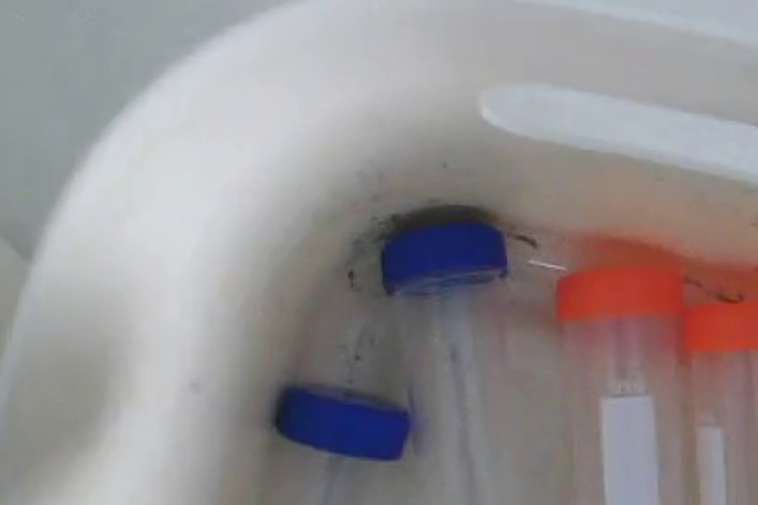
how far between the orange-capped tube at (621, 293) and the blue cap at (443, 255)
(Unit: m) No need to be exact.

0.05 meters

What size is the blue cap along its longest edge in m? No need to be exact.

0.03 meters

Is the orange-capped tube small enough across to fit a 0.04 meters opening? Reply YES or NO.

YES

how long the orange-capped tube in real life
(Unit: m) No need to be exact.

0.03 meters

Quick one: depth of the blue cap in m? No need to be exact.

0.23 meters

